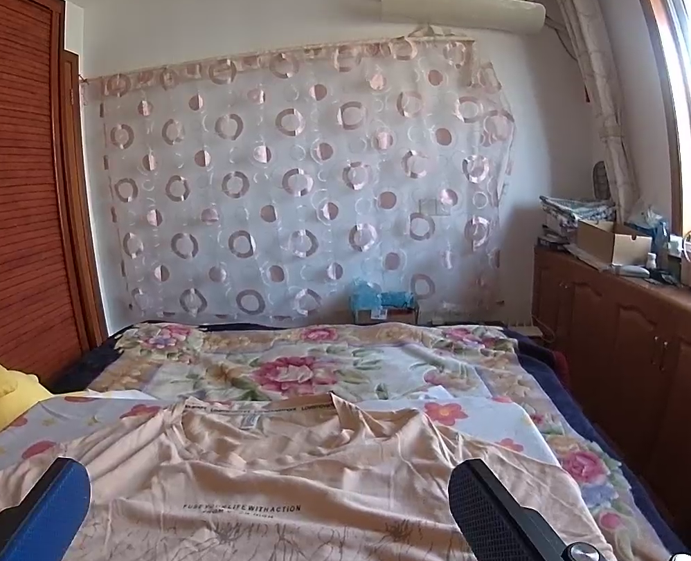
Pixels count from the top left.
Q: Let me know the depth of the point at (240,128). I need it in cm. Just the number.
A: 204.7
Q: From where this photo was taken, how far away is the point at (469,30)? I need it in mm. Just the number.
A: 1962
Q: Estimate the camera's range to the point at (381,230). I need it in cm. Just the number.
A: 215.6
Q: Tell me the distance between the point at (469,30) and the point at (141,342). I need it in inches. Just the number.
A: 86.7
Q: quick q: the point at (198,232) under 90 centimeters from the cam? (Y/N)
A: N.
